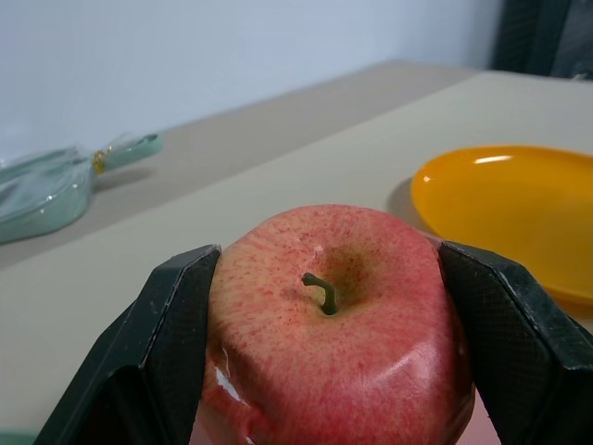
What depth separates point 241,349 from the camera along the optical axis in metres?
0.07

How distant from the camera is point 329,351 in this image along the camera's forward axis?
7.2cm

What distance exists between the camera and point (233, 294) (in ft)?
0.28

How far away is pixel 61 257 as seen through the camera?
272mm

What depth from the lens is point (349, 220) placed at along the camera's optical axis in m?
0.10

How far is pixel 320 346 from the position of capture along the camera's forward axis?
0.07 metres

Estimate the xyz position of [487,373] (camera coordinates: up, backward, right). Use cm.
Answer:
(-3.0, -7.3, 3.8)

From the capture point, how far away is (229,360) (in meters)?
0.07

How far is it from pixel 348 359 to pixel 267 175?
1.000 feet

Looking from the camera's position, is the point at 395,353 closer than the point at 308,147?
Yes

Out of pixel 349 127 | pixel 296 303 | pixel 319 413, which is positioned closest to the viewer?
pixel 319 413

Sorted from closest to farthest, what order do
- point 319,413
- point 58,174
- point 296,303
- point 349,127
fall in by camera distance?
point 319,413, point 296,303, point 58,174, point 349,127

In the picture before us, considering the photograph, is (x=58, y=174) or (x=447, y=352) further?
(x=58, y=174)

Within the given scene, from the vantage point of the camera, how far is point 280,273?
0.301ft

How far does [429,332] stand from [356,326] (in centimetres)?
1.5

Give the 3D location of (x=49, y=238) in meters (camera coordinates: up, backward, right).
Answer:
(-0.012, -0.294, -0.202)

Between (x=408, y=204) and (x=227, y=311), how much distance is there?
0.797 feet

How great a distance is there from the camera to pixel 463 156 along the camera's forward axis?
0.34m

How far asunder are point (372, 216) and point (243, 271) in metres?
0.04

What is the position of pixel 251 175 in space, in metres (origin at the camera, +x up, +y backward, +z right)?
(0.049, -0.366, -0.045)

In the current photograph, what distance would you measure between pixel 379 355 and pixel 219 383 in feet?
0.11

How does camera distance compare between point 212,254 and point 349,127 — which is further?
point 349,127
